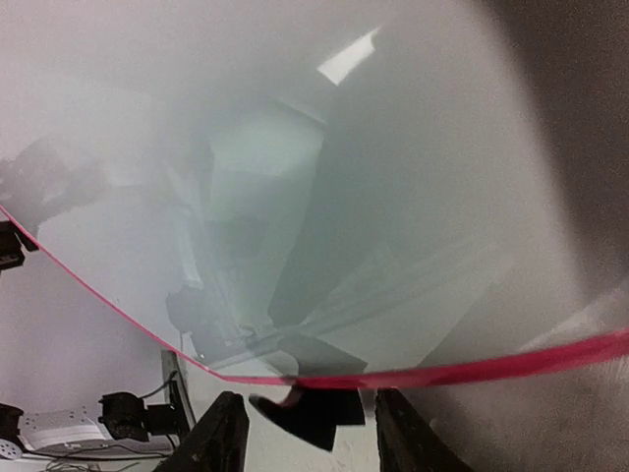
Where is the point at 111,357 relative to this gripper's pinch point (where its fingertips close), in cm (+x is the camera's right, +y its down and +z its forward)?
(-45.2, 22.5, 55.9)

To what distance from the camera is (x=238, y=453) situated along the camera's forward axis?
92 millimetres

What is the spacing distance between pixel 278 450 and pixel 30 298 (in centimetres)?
69.9

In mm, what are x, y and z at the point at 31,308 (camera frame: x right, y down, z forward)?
(-606, 157, 560)

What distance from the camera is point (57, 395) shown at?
1.887ft

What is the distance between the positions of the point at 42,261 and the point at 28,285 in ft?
0.220

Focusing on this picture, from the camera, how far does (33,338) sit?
558 mm

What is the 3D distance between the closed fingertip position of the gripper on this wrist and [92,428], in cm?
62.0

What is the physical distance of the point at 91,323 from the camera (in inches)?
24.91

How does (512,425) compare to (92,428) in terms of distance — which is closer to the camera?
(512,425)

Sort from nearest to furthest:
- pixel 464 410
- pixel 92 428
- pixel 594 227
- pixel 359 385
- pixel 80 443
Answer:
pixel 594 227
pixel 464 410
pixel 359 385
pixel 92 428
pixel 80 443

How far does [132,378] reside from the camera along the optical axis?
0.676 metres

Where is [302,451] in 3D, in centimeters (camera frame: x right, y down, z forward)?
(-0.3, 11.2, 15.3)

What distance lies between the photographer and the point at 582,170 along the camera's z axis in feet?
0.166

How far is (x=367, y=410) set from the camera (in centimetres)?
10.3

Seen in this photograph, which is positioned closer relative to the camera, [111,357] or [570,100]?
[570,100]

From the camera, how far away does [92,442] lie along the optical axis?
20.74 inches

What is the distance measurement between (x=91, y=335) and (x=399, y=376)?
0.768m

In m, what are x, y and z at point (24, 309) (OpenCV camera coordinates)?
(-0.624, 0.159, 0.551)

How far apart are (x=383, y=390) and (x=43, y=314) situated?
784 mm

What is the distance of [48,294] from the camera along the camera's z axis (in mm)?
583

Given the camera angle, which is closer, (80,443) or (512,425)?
(512,425)

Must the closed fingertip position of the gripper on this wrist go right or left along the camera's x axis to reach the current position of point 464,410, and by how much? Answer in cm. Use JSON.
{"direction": "right", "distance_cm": 3.8}

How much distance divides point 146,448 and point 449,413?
82.4cm

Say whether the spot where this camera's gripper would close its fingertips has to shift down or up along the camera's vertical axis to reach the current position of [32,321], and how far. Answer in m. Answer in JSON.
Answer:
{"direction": "down", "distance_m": 0.135}

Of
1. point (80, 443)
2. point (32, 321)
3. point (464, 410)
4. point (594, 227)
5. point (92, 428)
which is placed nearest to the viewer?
point (594, 227)

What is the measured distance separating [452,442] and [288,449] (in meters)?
0.125
